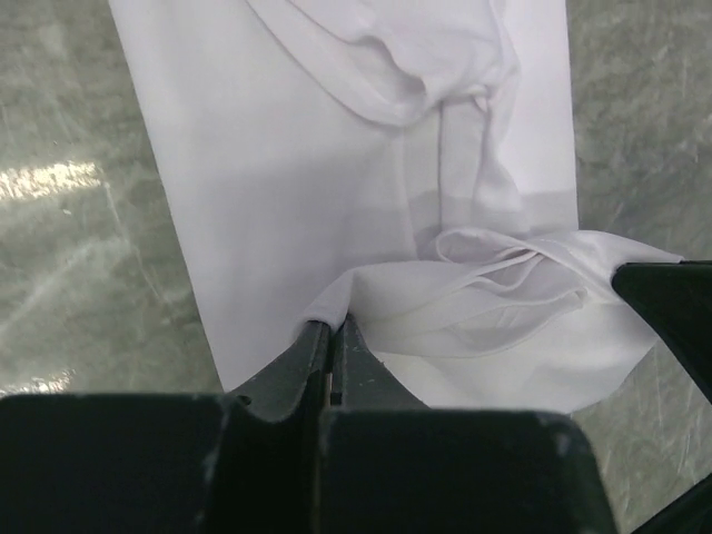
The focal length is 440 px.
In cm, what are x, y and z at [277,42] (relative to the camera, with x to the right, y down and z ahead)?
(-3.2, -9.5, 18.1)

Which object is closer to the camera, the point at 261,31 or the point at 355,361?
the point at 355,361

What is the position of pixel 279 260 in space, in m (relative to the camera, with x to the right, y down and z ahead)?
(-0.033, -0.004, 0.194)

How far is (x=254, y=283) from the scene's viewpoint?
0.19 metres

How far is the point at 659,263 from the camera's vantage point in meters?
0.19

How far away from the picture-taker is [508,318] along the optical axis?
186 millimetres

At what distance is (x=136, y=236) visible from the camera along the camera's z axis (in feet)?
0.55

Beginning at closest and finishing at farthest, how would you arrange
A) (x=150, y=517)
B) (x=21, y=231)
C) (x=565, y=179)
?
(x=150, y=517), (x=21, y=231), (x=565, y=179)

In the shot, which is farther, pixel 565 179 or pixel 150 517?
pixel 565 179

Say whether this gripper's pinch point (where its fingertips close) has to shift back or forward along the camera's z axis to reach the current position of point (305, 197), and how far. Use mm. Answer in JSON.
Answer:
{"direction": "forward", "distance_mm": 46}

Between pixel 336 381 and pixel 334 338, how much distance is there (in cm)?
3.1

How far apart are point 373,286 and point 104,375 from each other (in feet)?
0.37

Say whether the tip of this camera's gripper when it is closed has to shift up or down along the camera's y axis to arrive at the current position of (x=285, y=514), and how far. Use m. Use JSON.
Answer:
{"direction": "down", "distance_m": 0.018}

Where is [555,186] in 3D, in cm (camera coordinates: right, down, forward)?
(12.0, -5.0, 25.7)

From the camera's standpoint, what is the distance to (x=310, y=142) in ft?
0.63

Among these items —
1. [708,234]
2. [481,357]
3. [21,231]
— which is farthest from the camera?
[708,234]

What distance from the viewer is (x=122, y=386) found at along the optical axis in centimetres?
17.4

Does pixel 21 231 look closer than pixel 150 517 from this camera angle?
No

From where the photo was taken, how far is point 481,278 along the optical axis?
0.18 meters

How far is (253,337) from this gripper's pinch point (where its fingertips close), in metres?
0.06

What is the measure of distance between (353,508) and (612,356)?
224 millimetres

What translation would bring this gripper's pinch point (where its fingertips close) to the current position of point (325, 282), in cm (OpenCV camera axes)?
(-0.8, -1.2, 5.5)

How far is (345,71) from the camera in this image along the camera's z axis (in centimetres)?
19.2

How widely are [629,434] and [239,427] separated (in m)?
0.37

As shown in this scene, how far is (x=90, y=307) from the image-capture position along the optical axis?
6.52 inches

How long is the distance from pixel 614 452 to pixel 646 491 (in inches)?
2.54

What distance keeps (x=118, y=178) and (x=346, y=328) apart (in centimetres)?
10.8
